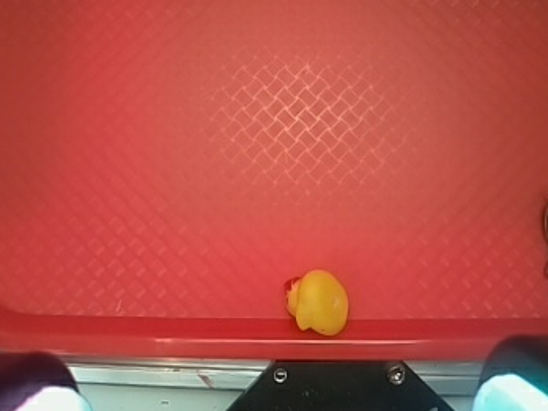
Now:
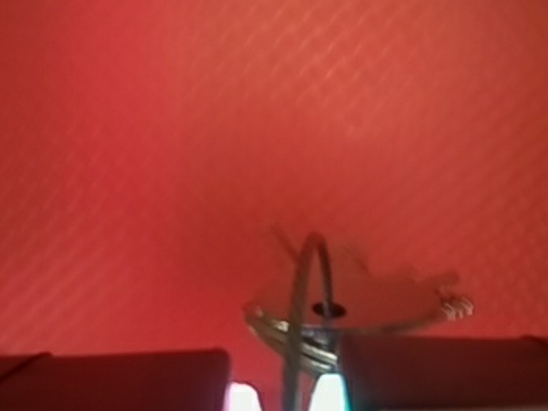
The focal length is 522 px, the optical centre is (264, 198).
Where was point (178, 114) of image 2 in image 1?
[155, 81]
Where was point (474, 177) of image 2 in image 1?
[404, 116]
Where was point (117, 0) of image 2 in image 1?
[109, 2]
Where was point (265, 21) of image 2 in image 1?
[221, 9]
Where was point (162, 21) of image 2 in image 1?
[143, 14]
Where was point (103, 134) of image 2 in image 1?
[94, 101]
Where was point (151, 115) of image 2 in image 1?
[134, 84]
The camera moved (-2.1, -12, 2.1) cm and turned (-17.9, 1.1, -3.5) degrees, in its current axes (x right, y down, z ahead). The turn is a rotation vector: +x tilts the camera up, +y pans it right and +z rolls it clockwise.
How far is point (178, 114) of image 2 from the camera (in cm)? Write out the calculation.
Match in image 1: (155, 81)
Lens distortion: small
With the camera's turn undone = (155, 81) rotated by (17.9, -1.1, 3.5) degrees = (143, -119)
Parallax in y = -119 − 114 = -233 px
Pixels from centre = -119 − 198 = -317 px
Depth = (focal length × move down − pixels from centre × move ahead) / parallax = (522 × (-12) − (-317) × 2.1) / (-233) = (-6264 − (-665.7)) / (-233) = -5598.3 / (-233) = 24.0 cm
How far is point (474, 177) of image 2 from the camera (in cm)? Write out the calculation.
Match in image 1: (404, 116)
Lens distortion: small
With the camera's turn undone = (404, 116) rotated by (17.9, -1.1, 3.5) degrees = (418, -55)
Parallax in y = -55 − 177 = -232 px
Pixels from centre = -55 − 198 = -253 px
Depth = (focal length × move down − pixels from centre × move ahead) / parallax = (522 × (-12) − (-253) × 2.1) / (-232) = (-6264 − (-531.3)) / (-232) = -5732.7 / (-232) = 24.7 cm
